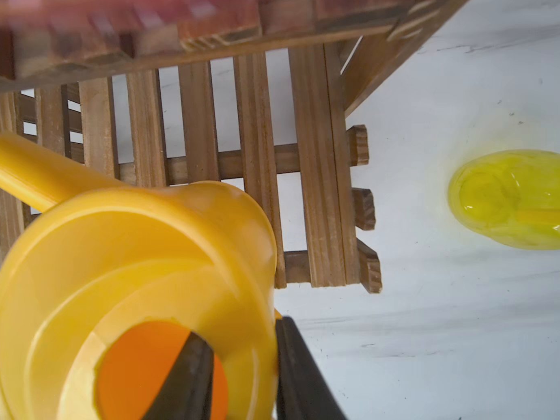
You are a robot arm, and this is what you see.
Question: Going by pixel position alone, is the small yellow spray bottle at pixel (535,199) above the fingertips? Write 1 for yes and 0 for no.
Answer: 1

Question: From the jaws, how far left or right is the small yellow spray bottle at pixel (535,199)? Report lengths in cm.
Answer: 23.4 to the right

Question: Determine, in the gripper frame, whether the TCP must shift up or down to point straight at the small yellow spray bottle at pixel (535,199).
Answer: down

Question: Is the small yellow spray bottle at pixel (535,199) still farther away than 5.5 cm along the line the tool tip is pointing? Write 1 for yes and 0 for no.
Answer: 1

